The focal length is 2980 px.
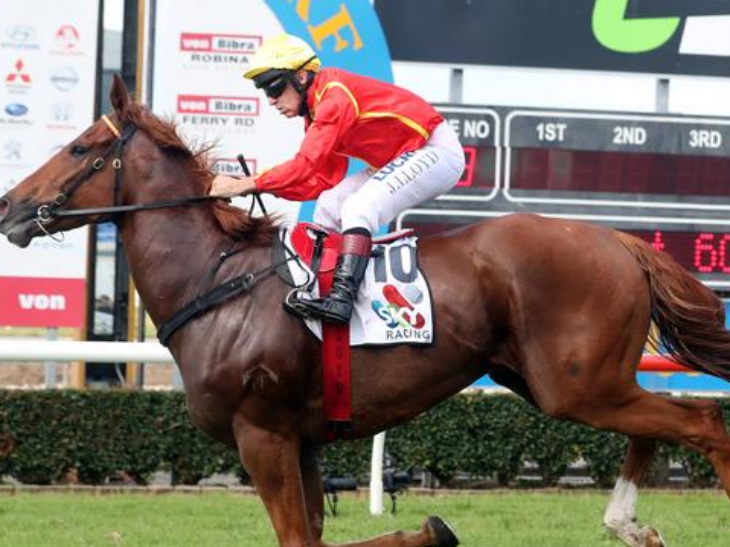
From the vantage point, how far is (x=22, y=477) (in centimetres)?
1629

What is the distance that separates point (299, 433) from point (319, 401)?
0.39ft

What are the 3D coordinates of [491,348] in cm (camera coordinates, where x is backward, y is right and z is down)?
(-910, 39, 23)

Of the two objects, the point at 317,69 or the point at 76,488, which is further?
the point at 76,488

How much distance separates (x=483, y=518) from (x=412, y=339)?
4.24m

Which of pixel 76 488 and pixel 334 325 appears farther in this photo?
pixel 76 488

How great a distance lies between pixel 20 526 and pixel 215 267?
3.36 m

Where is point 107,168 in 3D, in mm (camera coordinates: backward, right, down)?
(-9207, -794, -324)

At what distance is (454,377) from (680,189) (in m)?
9.66

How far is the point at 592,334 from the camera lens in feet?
29.3

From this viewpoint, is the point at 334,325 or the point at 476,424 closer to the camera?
the point at 334,325

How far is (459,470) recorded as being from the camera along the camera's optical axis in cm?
1667

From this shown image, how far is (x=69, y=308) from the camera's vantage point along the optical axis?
1812 cm

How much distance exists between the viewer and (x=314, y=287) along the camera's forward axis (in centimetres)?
870

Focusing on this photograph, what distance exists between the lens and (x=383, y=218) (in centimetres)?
909

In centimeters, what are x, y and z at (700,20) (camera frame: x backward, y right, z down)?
(-1957, 220, -166)

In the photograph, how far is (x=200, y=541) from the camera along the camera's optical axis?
37.0 ft

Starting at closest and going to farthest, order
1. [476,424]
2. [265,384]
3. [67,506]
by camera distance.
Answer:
[265,384] → [67,506] → [476,424]

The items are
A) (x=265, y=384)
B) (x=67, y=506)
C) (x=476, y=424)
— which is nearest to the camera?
(x=265, y=384)

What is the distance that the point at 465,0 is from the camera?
18.9m

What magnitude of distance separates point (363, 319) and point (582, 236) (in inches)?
32.1

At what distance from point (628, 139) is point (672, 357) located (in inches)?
356

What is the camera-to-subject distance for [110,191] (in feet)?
30.3
